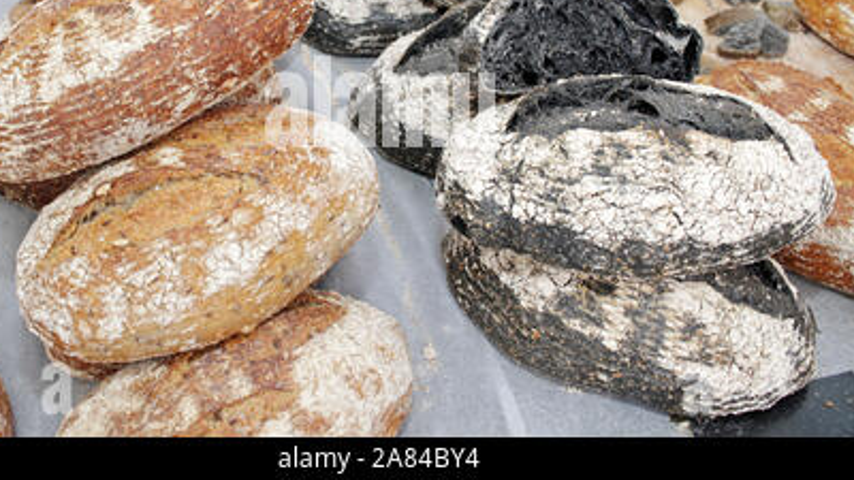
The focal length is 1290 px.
approx. length of the charcoal black bread loaf at (633, 178): 279 mm
real length of the white bread loaf at (193, 237): 266 mm
